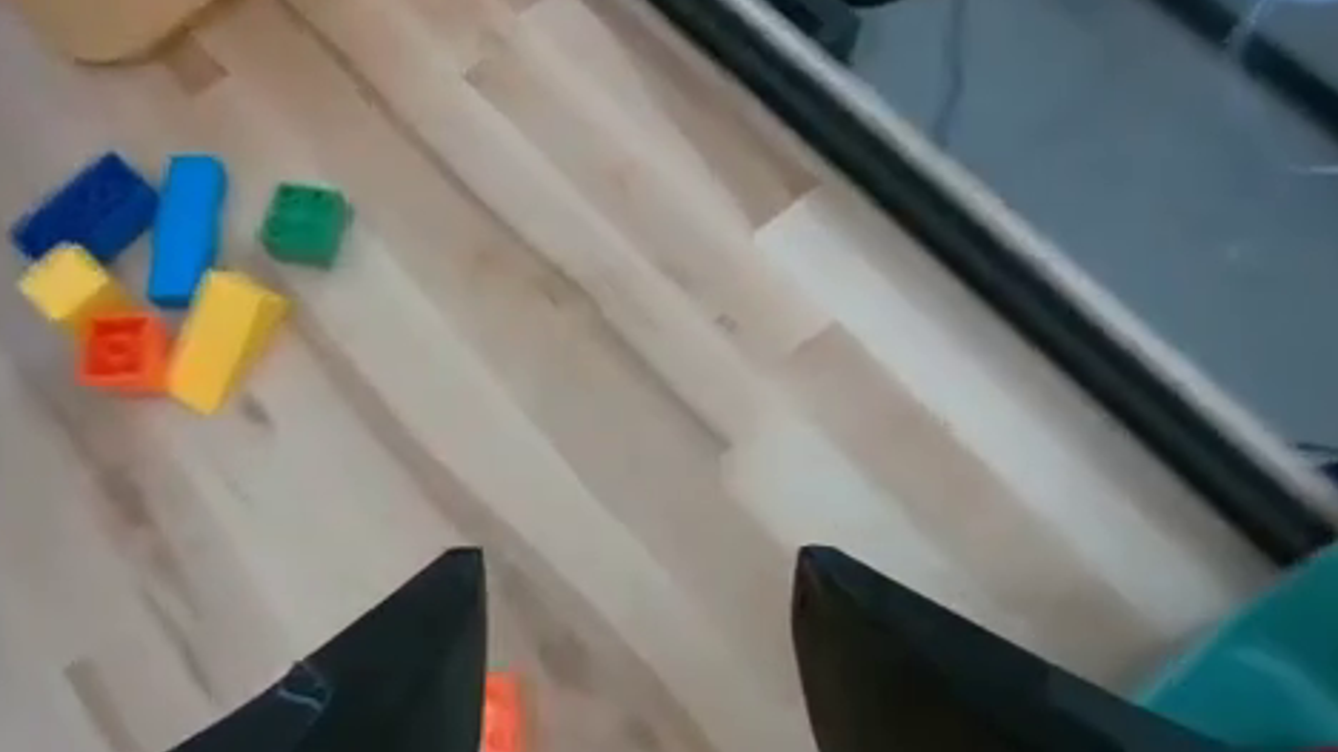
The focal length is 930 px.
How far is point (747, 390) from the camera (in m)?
0.40
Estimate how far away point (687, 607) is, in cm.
37.7
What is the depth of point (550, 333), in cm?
42.0
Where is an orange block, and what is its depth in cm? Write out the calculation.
Pixel: (124, 361)
Opposite edges: (81, 353), (167, 353)
Apparent span = 167 - 81 = 86 px
Physical span ≈ 3.8 cm
Distance from the camera = focal length × physical span / apparent span = 930 × 3.8 / 86 = 41.1 cm
